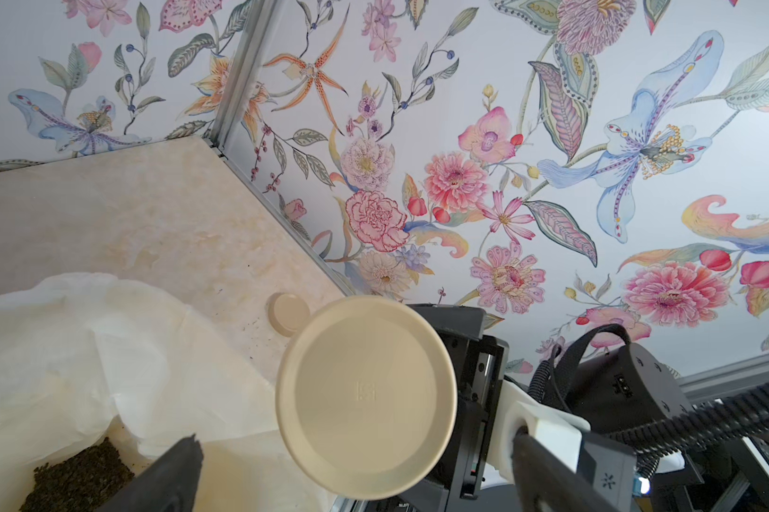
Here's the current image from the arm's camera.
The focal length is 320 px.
From the tips of the fingers, how far forward along the approach axis is the beige lid seen at (367, 390)? A rough figure will do. Use a full sentence. Answer: The forward offset of the beige lid seen at (367, 390) from the gripper's fingertips along the gripper's axis is 4cm.
